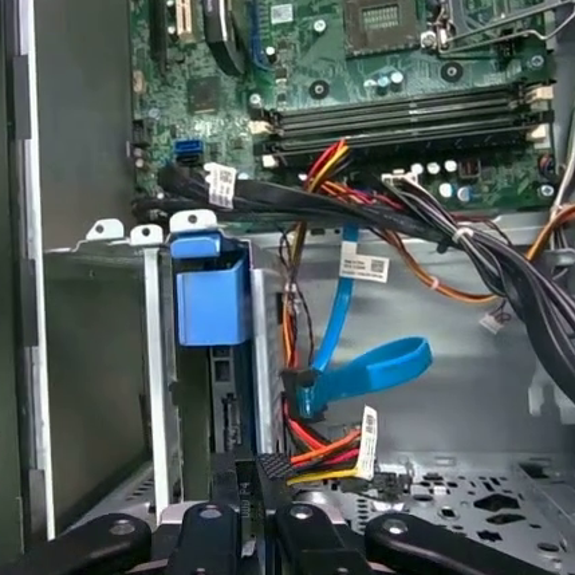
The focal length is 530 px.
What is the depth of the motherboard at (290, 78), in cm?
30.8
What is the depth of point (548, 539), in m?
0.221
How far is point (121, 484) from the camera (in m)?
0.271
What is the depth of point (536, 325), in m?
0.202
